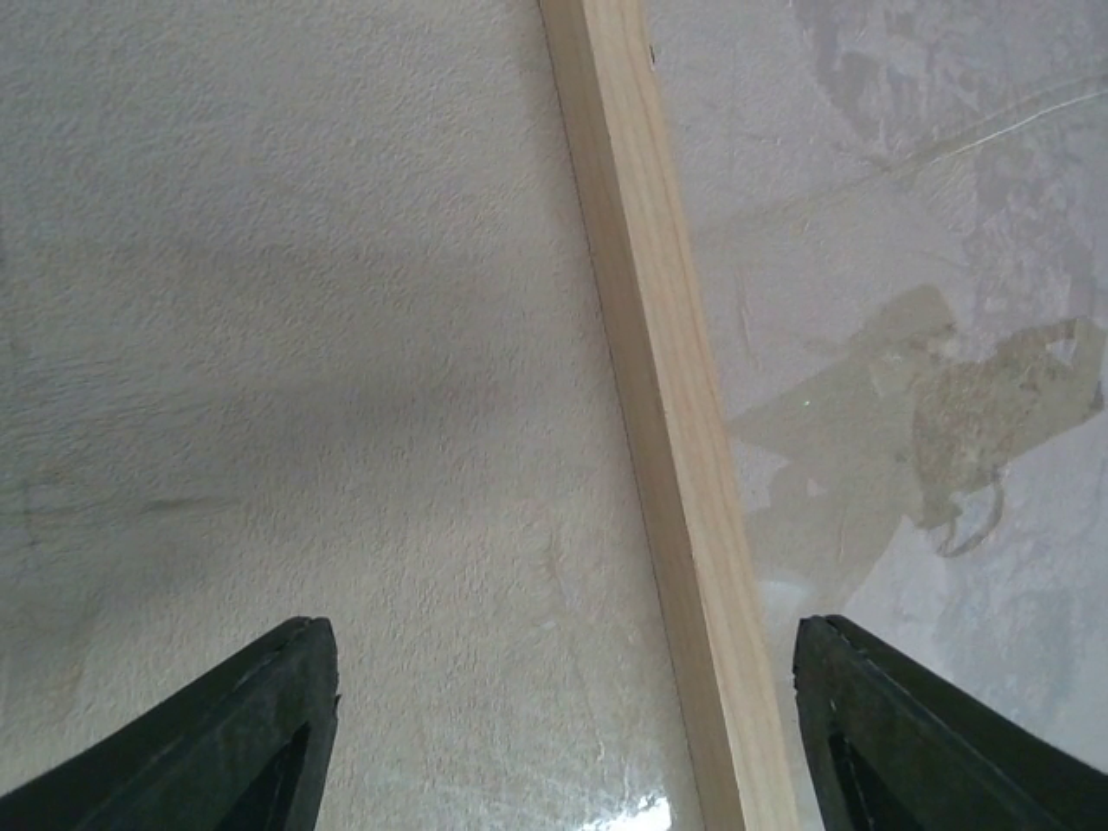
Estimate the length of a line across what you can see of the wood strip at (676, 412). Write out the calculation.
Physical span: about 2.0 cm
Endpoints: (628, 423), (719, 404)
Span in the image = sqrt((719 - 628)^2 + (423 - 404)^2) = 93 px
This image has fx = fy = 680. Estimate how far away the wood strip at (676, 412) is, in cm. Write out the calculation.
Distance = focal length * physical span / span in the image = 680 * 2.0 / 93 = 14.6 cm
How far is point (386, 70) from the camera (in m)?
0.129
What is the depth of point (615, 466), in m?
0.149
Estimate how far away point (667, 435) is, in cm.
14.3
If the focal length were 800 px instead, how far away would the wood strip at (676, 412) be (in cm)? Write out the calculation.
Distance = focal length * physical span / span in the image = 800 * 2.0 / 93 = 17.2 cm
